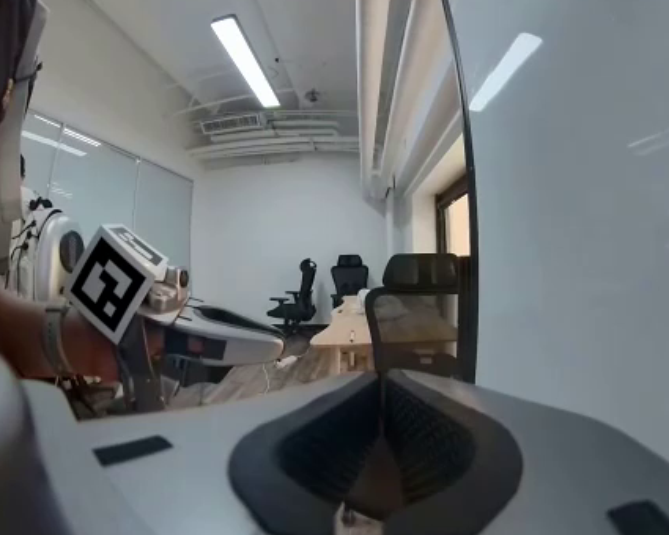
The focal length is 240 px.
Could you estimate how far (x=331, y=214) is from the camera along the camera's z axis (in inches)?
136.13

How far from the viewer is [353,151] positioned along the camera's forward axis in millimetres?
3342

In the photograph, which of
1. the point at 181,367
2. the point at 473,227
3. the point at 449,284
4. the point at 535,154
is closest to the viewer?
the point at 535,154

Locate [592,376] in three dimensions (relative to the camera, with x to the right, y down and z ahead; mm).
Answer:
(163, 77, 91)

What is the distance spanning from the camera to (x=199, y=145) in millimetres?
3355

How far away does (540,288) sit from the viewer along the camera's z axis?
151 mm

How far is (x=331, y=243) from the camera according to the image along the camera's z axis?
3.47 metres

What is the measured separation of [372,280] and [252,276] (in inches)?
72.02

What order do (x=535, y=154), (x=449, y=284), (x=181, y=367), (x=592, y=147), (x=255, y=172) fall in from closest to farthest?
(x=592, y=147)
(x=535, y=154)
(x=181, y=367)
(x=449, y=284)
(x=255, y=172)

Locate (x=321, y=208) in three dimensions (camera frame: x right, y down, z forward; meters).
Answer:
(-0.199, -0.866, 3.482)

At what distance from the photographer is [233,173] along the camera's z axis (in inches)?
146.43

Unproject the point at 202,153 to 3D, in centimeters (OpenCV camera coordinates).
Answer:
(-209.5, -170.3, 335.6)

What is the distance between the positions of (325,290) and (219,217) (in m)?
2.08

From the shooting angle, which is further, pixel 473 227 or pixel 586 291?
pixel 473 227

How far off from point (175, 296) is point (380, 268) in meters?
3.23

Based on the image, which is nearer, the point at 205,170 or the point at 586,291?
the point at 586,291

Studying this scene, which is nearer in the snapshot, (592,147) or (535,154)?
(592,147)

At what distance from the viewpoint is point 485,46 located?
0.18 m

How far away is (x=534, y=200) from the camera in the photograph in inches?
5.99

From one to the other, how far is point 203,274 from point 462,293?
4.25 m

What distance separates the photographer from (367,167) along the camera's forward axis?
2149 mm

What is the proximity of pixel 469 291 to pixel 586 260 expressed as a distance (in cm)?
18.7

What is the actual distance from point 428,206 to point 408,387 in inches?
97.43
